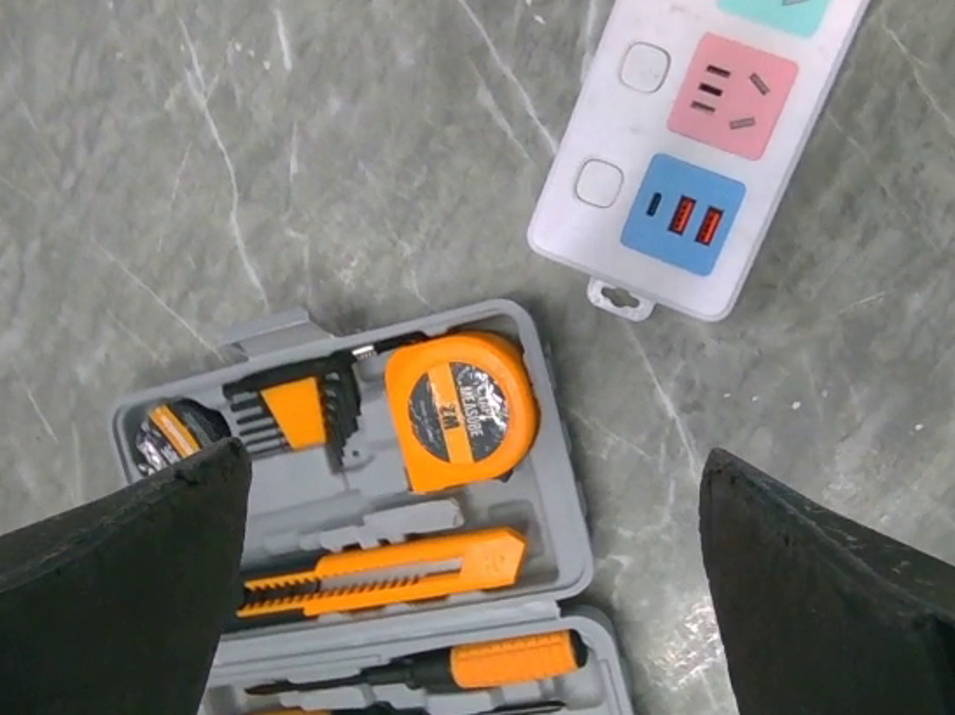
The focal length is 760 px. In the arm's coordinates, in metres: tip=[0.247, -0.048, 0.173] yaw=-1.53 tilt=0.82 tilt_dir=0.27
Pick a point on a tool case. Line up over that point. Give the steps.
Tool case: at (334, 504)
Spot straight below the gripper: (589, 375)
Offset right in the picture ≈ -0.110 m
Offset up in the picture ≈ -0.060 m
Picture right, in the arm's axes = (cos(yaw), sin(yaw)) = (cos(-1.53), sin(-1.53)) = (0.041, -0.999)
Picture up, in the arm's axes = (-sin(yaw), cos(yaw)) = (0.999, 0.041)
Move = offset right × picture right + offset up × picture up = -0.110 × (0.041, -0.999) + (-0.060) × (0.999, 0.041) = (-0.064, 0.107) m
New position = tip + move = (0.247, -0.048) + (-0.064, 0.107) = (0.183, 0.059) m
Distance to move = √((-0.064)² + 0.107²) = 0.125 m
Lined up to begin with (within 0.02 m)? 0.125 ≥ 0.02, so no
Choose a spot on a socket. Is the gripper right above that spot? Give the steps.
Socket: at (740, 77)
Spot straight below the gripper: (589, 375)
Offset right in the picture ≈ 0.054 m
Offset up in the picture ≈ 0.106 m
Picture right, in the arm's axes = (cos(yaw), sin(yaw)) = (cos(-1.53), sin(-1.53)) = (0.041, -0.999)
Picture up, in the arm's axes = (-sin(yaw), cos(yaw)) = (0.999, 0.041)
Move = offset right × picture right + offset up × picture up = 0.054 × (0.041, -0.999) + 0.106 × (0.999, 0.041) = (0.108, -0.050) m
New position = tip + move = (0.247, -0.048) + (0.108, -0.050) = (0.355, -0.098) m
Distance to move = √(0.108² + (-0.050)²) = 0.119 m
Lined up (within 0.02 m)? 0.119 ≥ 0.02, so no
